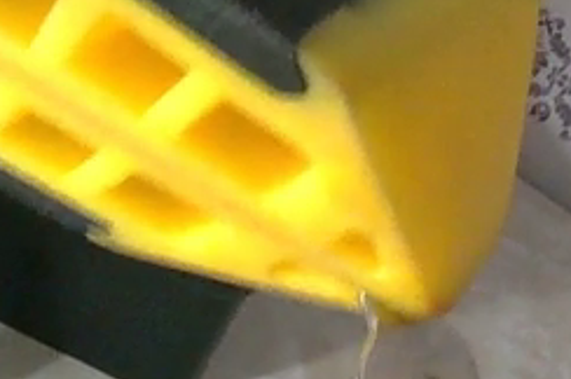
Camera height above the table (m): 0.33
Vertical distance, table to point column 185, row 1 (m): 0.30
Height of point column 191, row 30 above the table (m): 0.29
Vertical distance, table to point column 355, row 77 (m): 0.29
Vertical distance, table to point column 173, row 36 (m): 0.29
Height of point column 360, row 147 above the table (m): 0.29
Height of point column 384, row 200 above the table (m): 0.28
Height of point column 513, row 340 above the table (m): 0.00
